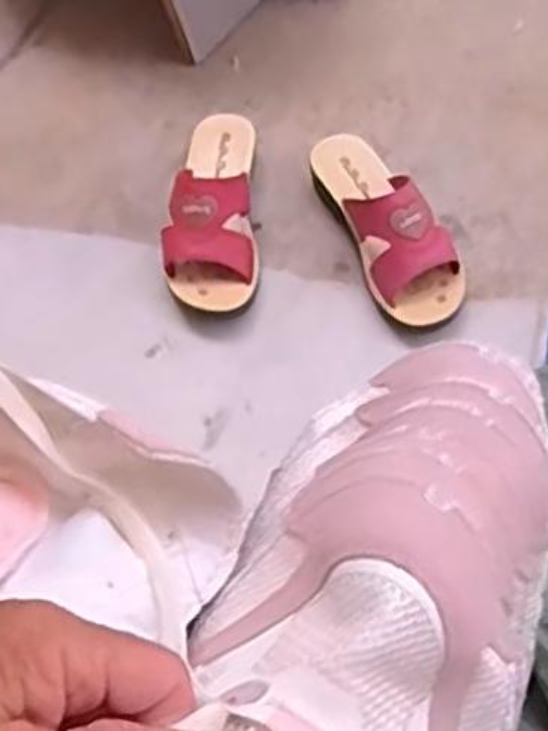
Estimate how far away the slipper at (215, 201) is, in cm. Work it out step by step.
Edge pixels: (210, 115), (209, 313)
Actual span across the view: about 18.9 cm
Span in pixels = sqrt((210 - 209)^2 + (313 - 115)^2) = 198 px
Focal length: about 980 px
Distance = focal length * actual span / span in pixels = 980 * 18.9 / 198 = 93.5 cm
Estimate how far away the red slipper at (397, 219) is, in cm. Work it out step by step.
Edge pixels: (341, 134), (441, 324)
Actual span across the view: about 20.1 cm
Span in pixels = sqrt((441 - 341)^2 + (324 - 134)^2) = 215 px
Distance = focal length * actual span / span in pixels = 980 * 20.1 / 215 = 91.6 cm
